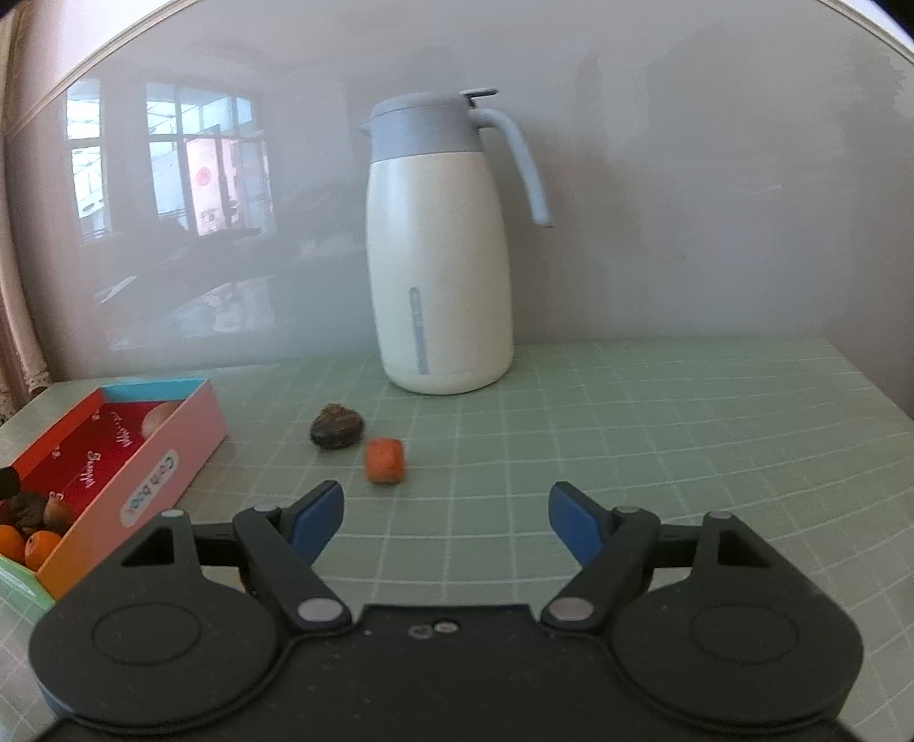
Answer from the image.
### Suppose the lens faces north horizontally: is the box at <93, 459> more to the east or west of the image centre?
West

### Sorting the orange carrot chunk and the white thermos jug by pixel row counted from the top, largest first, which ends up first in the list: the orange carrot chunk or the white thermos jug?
The orange carrot chunk

